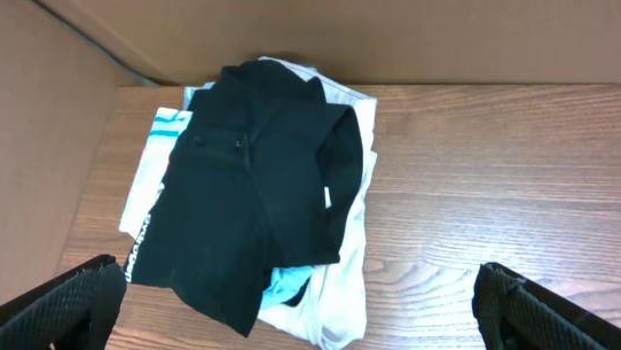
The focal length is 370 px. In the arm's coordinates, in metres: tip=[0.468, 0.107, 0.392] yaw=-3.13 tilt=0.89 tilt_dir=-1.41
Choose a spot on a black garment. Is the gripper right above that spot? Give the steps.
Black garment: at (252, 201)
Where the gripper would land: (354, 304)
Offset right in the picture ≈ -0.080 m
Offset up in the picture ≈ 0.082 m
Picture right, in the arm's axes = (cos(yaw), sin(yaw)) = (cos(-3.13), sin(-3.13)) = (-1.000, -0.012)
Picture up, in the arm's axes = (-sin(yaw), cos(yaw)) = (0.012, -1.000)
Move = offset right × picture right + offset up × picture up = -0.080 × (-1.000, -0.012) + 0.082 × (0.012, -1.000) = (0.081, -0.081) m
New position = tip + move = (0.468, 0.107) + (0.081, -0.081) = (0.549, 0.026) m
Length of the move = √(0.081² + (-0.081)²) = 0.115 m
Lined up (within 0.02 m)? 0.115 ≥ 0.02, so no
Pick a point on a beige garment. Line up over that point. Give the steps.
Beige garment: at (339, 288)
Where the gripper would land: (354, 304)
Offset right in the picture ≈ -0.015 m
Offset up in the picture ≈ 0.016 m
Picture right, in the arm's axes = (cos(yaw), sin(yaw)) = (cos(-3.13), sin(-3.13)) = (-1.000, -0.012)
Picture up, in the arm's axes = (-sin(yaw), cos(yaw)) = (0.012, -1.000)
Move = offset right × picture right + offset up × picture up = -0.015 × (-1.000, -0.012) + 0.016 × (0.012, -1.000) = (0.015, -0.016) m
New position = tip + move = (0.468, 0.107) + (0.015, -0.016) = (0.483, 0.091) m
Length of the move = √(0.015² + (-0.016)²) = 0.022 m
Lined up before the move (within 0.02 m)? 0.022 ≥ 0.02, so no
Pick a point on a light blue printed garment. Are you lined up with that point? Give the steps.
Light blue printed garment: at (166, 126)
Where the gripper would land: (354, 304)
Offset right in the picture ≈ -0.209 m
Offset up in the picture ≈ 0.192 m
Picture right, in the arm's axes = (cos(yaw), sin(yaw)) = (cos(-3.13), sin(-3.13)) = (-1.000, -0.012)
Picture up, in the arm's axes = (-sin(yaw), cos(yaw)) = (0.012, -1.000)
Move = offset right × picture right + offset up × picture up = -0.209 × (-1.000, -0.012) + 0.192 × (0.012, -1.000) = (0.211, -0.189) m
New position = tip + move = (0.468, 0.107) + (0.211, -0.189) = (0.679, -0.082) m
Length of the move = √(0.211² + (-0.189)²) = 0.283 m
Lined up (within 0.02 m)? 0.283 ≥ 0.02, so no
